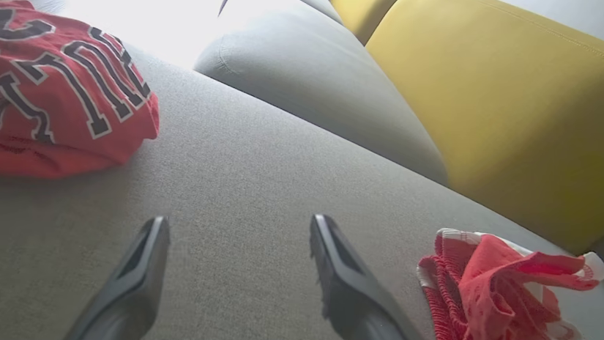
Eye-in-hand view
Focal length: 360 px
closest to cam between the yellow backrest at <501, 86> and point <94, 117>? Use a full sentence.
In the depth comparison of the yellow backrest at <501, 86> and point <94, 117>, the closer one is point <94, 117>.
